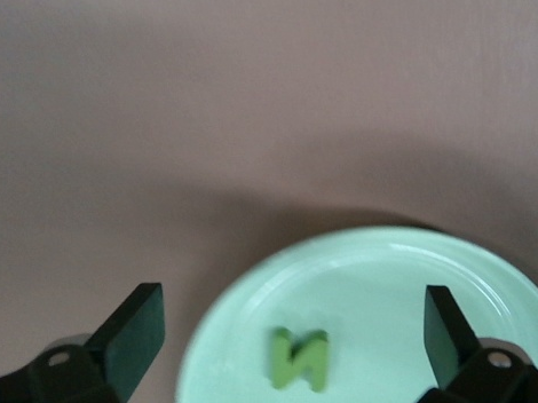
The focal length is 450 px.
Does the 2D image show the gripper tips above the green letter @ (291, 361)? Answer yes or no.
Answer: Yes.
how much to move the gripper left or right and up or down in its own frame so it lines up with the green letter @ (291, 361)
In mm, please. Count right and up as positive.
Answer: [-6, -56]
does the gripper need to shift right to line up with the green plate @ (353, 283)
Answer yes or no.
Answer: Yes.
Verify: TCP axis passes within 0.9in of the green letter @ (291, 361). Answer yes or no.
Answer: No.
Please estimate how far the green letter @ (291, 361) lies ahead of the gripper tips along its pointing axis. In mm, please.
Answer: 58
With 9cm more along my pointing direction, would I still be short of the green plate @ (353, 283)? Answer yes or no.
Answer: No.
